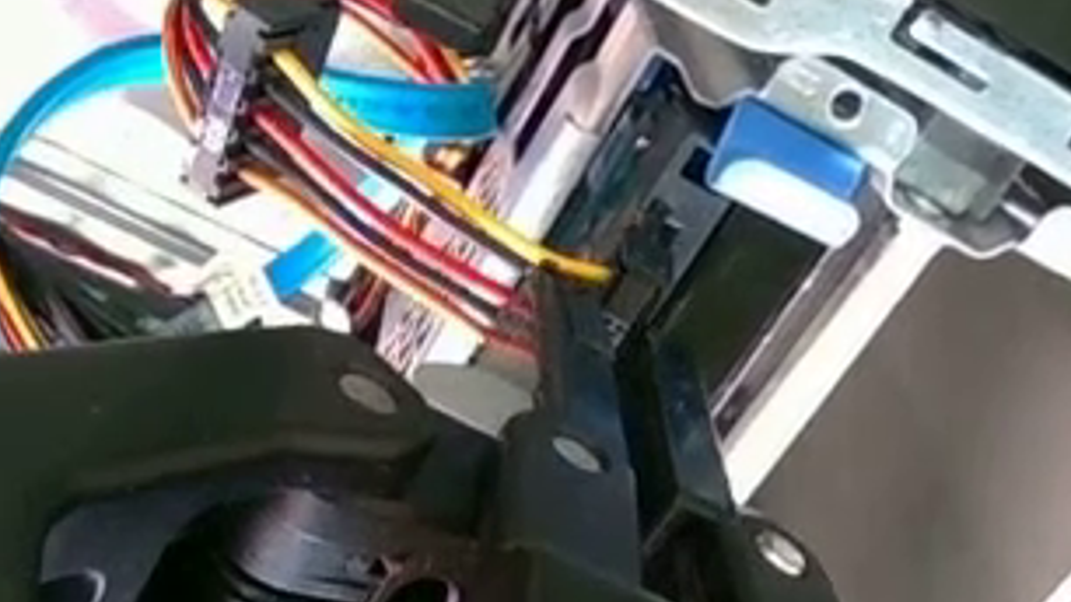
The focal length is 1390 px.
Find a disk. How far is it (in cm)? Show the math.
Position in the image: (768, 190)
Opposite edges: (718, 137), (859, 207)
Apparent size = sqrt((859 - 718)^2 + (207 - 137)^2) = 157 px
True size: about 1.7 cm
Distance from the camera = focal length * true size / apparent size = 1390 * 1.7 / 157 = 15.1 cm
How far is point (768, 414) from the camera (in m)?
0.170
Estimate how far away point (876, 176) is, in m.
0.151
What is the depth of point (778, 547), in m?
0.126
